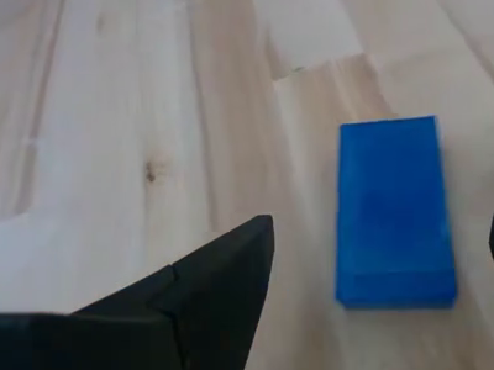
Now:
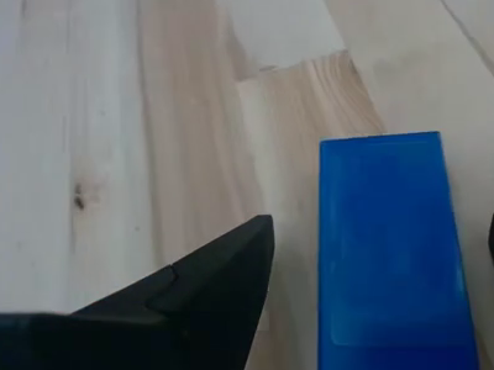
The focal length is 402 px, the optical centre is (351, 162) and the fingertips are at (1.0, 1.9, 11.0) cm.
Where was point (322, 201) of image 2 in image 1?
[341, 170]
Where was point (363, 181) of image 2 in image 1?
[374, 156]
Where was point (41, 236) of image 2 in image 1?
[121, 202]
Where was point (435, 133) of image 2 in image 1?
[432, 117]
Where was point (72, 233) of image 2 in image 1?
[145, 202]
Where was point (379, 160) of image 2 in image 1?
[387, 140]
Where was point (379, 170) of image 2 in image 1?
[386, 147]
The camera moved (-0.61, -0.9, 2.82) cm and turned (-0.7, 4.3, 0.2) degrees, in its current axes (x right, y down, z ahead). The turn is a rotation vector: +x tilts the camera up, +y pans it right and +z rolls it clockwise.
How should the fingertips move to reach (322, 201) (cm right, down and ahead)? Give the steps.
Same point in image 1: (341, 170)
Lens distortion: small
With the camera's turn undone = (341, 170) rotated by (0.7, -4.3, -0.2) degrees = (311, 165)
Parallax in y = 165 − 201 = -36 px
Pixels from centre = 165 − 162 = 3 px
Depth = (focal length × move down − pixels from centre × move ahead) ÷ parallax = (402 × (-0.9) − 3 × 2.82) ÷ (-36) = (-361.8 − 8.46) ÷ (-36) = -370.26 ÷ (-36) = 10.3 cm
Right of the camera = (x − centre x) × depth ÷ focal length = (322 − 351) × 10.3 ÷ 402 = -0.7 cm
Down from the camera = (y − centre y) × depth ÷ focal length = (201 − 162) × 10.3 ÷ 402 = 1.0 cm
From the fingertips = (right, down, depth) − fingertips = (-0.7, 1.0, 10.3) − (1.0, 1.9, 11.0) = (-1.7, -0.9, -0.7) cm
Would the fingertips close on that exact spot? maybe
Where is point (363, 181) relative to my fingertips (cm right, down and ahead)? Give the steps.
Same point in image 1: (374, 156)
Lens distortion: small
With the camera's turn undone = (374, 156) rotated by (0.7, -4.3, -0.2) degrees = (344, 151)
Parallax in y = 151 − 181 = -30 px
Pixels from centre = 151 − 162 = -11 px
Depth = (focal length × move down − pixels from centre × move ahead) ÷ parallax = (402 × (-0.9) − (-11) × 2.82) ÷ (-30) = (-361.8 − (-31.02)) ÷ (-30) = -330.78 ÷ (-30) = 11.0 cm
Right of the camera = (x − centre x) × depth ÷ focal length = (363 − 351) × 11.0 ÷ 402 = 0.3 cm
Down from the camera = (y − centre y) × depth ÷ focal length = (181 − 162) × 11.0 ÷ 402 = 0.5 cm
From the fingertips = (right, down, depth) − fingertips = (0.3, 0.5, 11.0) − (1.0, 1.9, 11.0) = (-0.7, -1.4, 0.0) cm
Would the fingertips close on that exact spot? maybe
